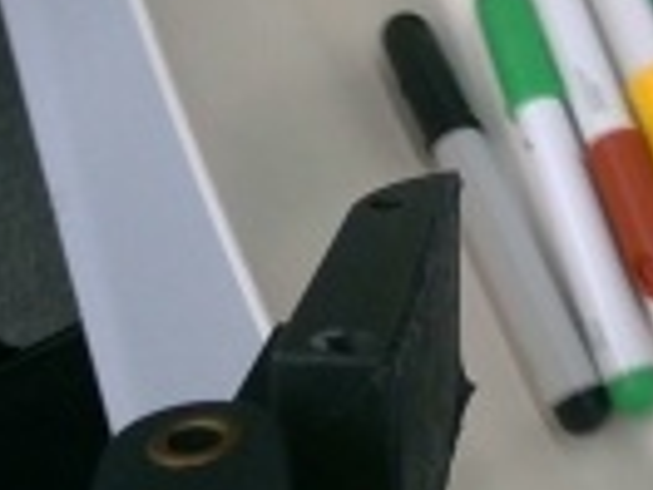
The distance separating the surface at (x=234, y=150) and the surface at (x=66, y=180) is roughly 0.191 metres.
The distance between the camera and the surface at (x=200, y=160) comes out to 0.165 metres.
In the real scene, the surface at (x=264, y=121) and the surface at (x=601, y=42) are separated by 0.121 metres, point to point.
